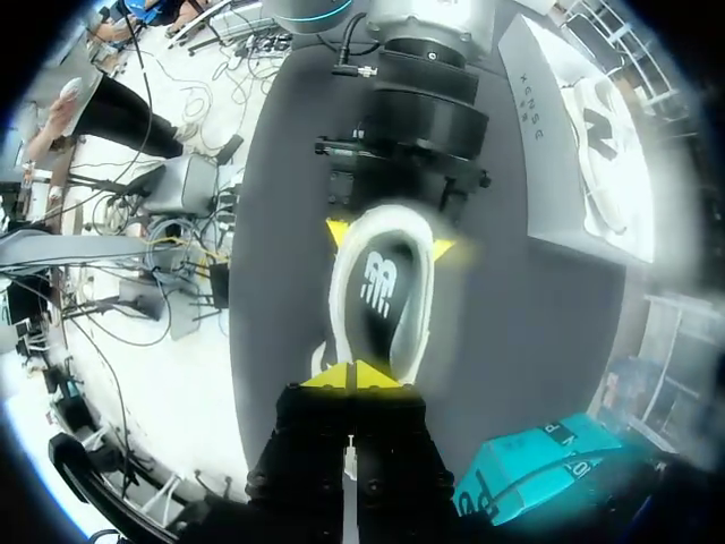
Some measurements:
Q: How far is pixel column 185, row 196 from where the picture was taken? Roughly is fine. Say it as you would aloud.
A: seventy-two centimetres
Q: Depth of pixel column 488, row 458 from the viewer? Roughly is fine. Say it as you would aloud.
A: twenty-five centimetres
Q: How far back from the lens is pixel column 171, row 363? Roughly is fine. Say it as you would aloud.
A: one hundred eleven centimetres
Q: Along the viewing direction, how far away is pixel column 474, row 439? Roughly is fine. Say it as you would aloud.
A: twenty-eight centimetres
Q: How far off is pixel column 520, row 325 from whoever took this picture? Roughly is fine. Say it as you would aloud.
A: twenty-six centimetres
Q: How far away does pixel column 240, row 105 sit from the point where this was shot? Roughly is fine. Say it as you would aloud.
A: ninety-seven centimetres
